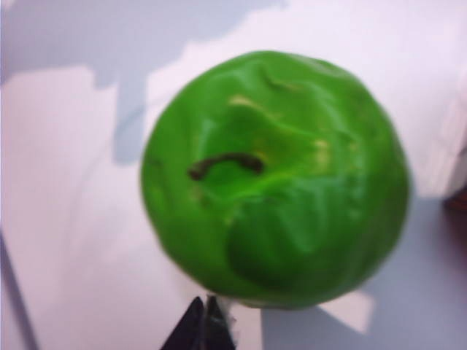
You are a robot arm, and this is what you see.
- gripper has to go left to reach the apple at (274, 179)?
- No.
